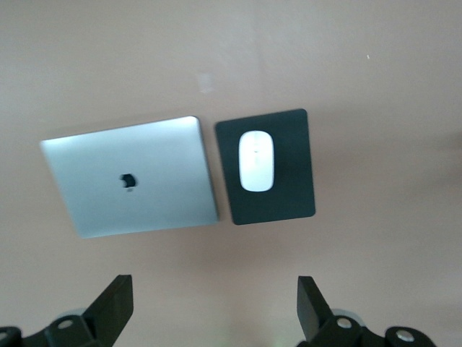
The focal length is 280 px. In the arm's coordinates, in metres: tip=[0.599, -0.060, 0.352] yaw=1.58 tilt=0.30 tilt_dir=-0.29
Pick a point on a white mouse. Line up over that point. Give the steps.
White mouse: at (255, 142)
Where the gripper would land: (244, 139)
Gap right in the image ≈ 0.021 m
Gap up in the image ≈ -0.005 m
Image right, in the arm's axes = (cos(yaw), sin(yaw)) = (cos(1.58), sin(1.58)) = (-0.009, 1.000)
Image up, in the arm's axes = (-sin(yaw), cos(yaw)) = (-1.000, -0.009)
Move = gap right × image right + gap up × image up = 0.021 × (-0.009, 1.000) + (-0.005) × (-1.000, -0.009) = (0.005, 0.021) m
Goal = tip + move = (0.599, -0.060) + (0.005, 0.021) = (0.604, -0.039) m
Distance to move = √(0.005² + 0.021²) = 0.022 m
Lined up to begin with (within 0.02 m)? 0.022 ≥ 0.02, so no
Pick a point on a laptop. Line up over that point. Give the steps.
Laptop: at (133, 178)
Where the gripper would land: (244, 139)
Gap right in the image ≈ -0.209 m
Gap up in the image ≈ -0.075 m
Image right, in the arm's axes = (cos(yaw), sin(yaw)) = (cos(1.58), sin(1.58)) = (-0.009, 1.000)
Image up, in the arm's axes = (-sin(yaw), cos(yaw)) = (-1.000, -0.009)
Move = gap right × image right + gap up × image up = -0.209 × (-0.009, 1.000) + (-0.075) × (-1.000, -0.009) = (0.077, -0.208) m
Goal = tip + move = (0.599, -0.060) + (0.077, -0.208) = (0.676, -0.268) m
Distance to move = √(0.077² + (-0.208)²) = 0.222 m
Lined up to begin with (within 0.02 m)? 0.222 ≥ 0.02, so no
